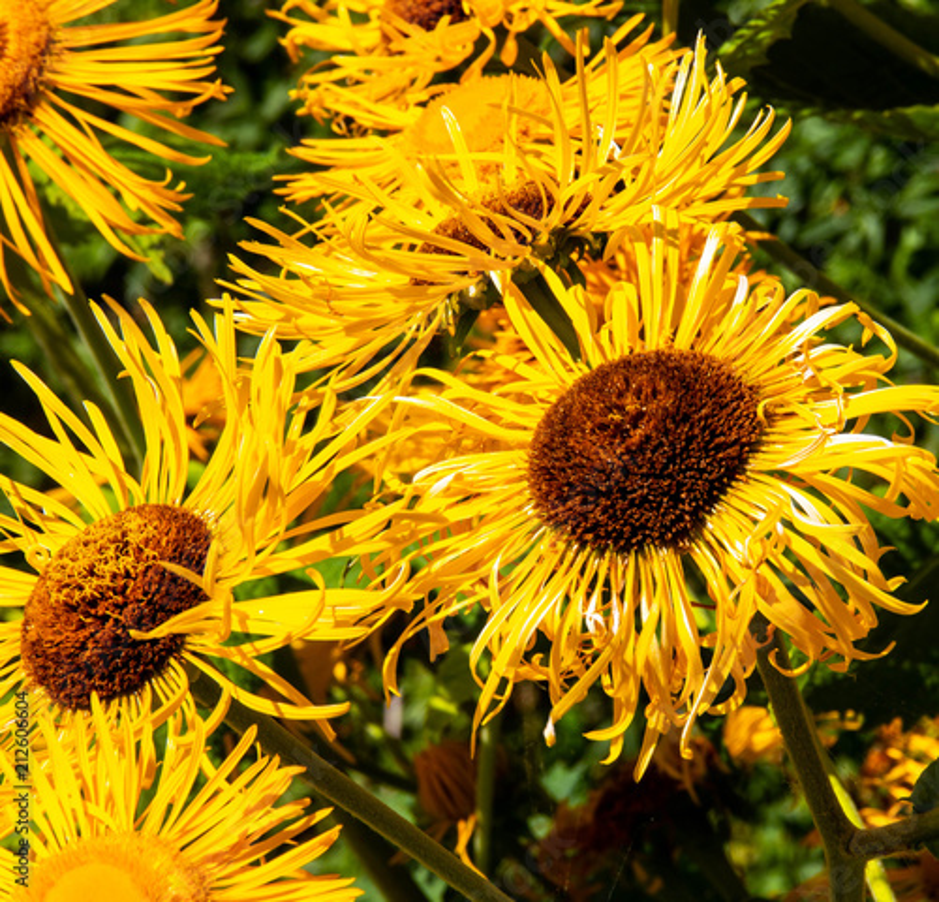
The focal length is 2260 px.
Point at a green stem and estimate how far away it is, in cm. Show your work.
Position in the image: (107, 373)
Edge pixels: (70, 275), (141, 468)
Apparent size = √((141 - 70)² + (468 - 275)²) = 206 px
Physical size ≈ 3.7 cm
Depth = focal length × physical size / apparent size = 2260 × 3.7 / 206 = 40.6 cm
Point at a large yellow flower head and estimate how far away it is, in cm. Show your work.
Position in the image: (507, 205)
Edge pixels: (241, 322), (770, 111)
Apparent size = √((770 - 241)² + (322 - 111)²) = 570 px
Physical size ≈ 9.2 cm
Depth = focal length × physical size / apparent size = 2260 × 9.2 / 570 = 36.5 cm
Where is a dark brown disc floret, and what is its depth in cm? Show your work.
Position in the image: (643, 450)
Edge pixels: (538, 512), (750, 386)
Apparent size = √((750 - 538)² + (512 - 386)²) = 247 px
Physical size ≈ 3.7 cm
Depth = focal length × physical size / apparent size = 2260 × 3.7 / 247 = 33.9 cm
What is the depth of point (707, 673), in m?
0.316
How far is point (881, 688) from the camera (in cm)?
40.2
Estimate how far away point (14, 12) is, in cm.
41.6
